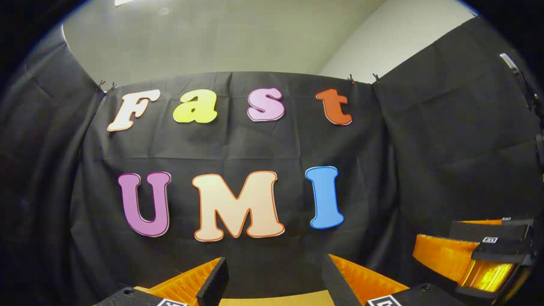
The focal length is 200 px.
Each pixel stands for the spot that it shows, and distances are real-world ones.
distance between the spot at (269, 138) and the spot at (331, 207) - 16.7 inches
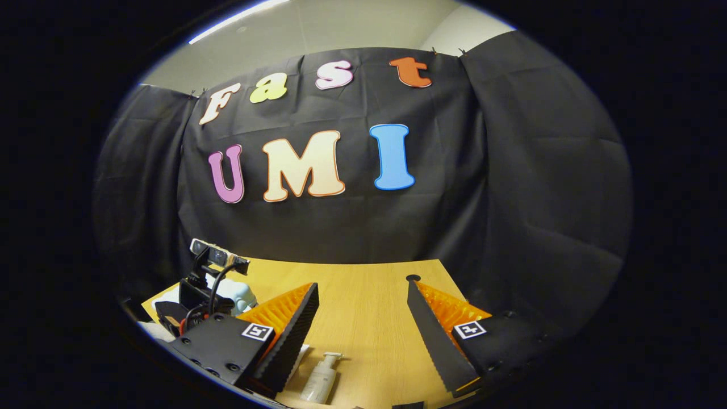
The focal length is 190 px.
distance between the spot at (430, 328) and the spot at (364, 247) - 26.7 inches
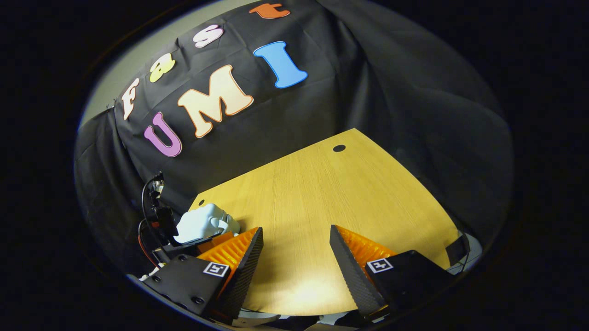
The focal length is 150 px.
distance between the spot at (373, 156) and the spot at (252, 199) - 20.0 inches
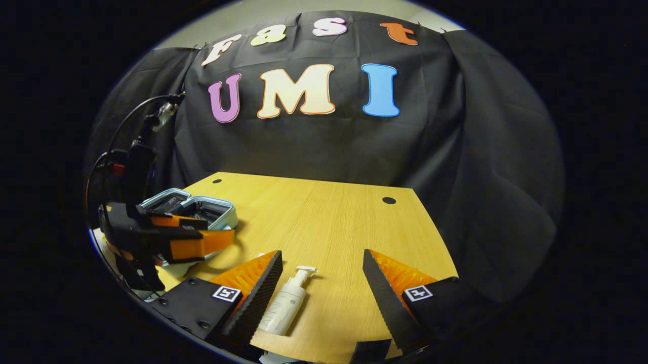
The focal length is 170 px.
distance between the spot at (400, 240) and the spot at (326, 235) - 7.8 inches
